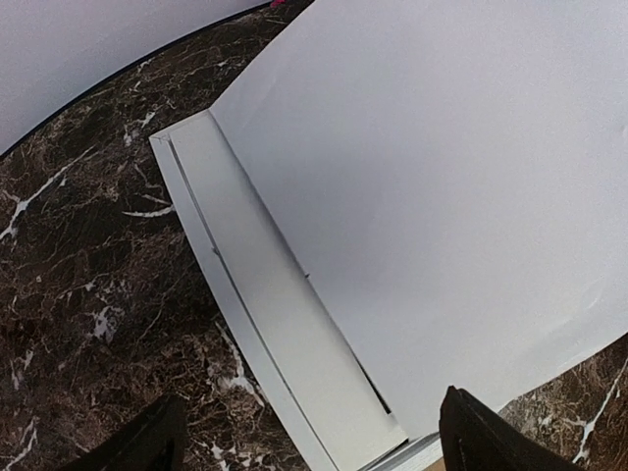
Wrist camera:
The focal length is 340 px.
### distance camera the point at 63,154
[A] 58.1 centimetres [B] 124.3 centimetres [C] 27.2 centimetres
[C]

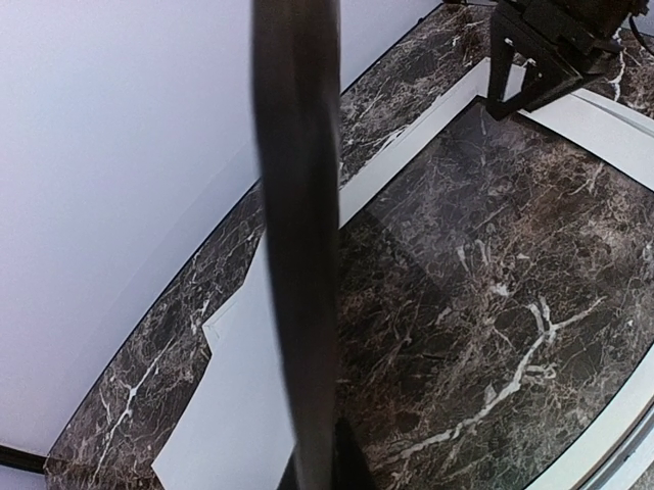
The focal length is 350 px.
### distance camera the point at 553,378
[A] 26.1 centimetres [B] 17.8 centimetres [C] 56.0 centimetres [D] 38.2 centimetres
[B]

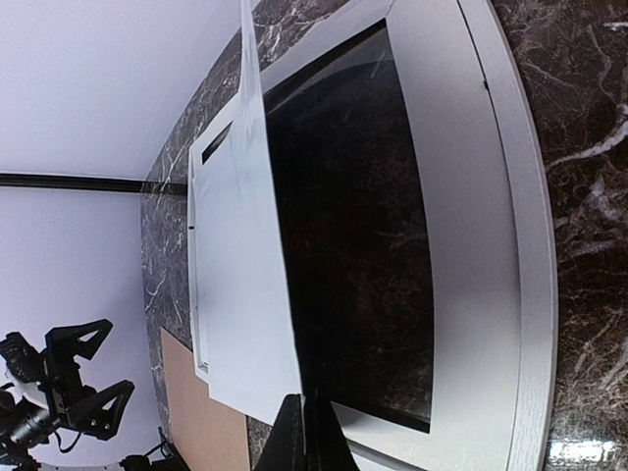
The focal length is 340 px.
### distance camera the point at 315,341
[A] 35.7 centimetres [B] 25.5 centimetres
[B]

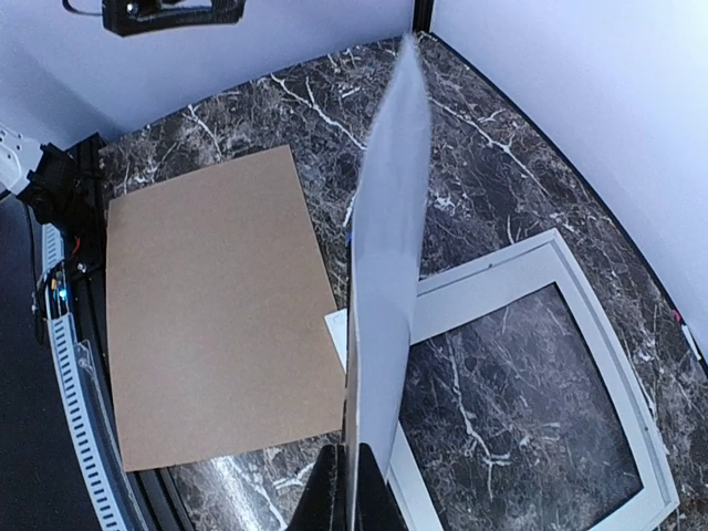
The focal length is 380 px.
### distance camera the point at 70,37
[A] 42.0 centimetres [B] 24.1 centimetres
[A]

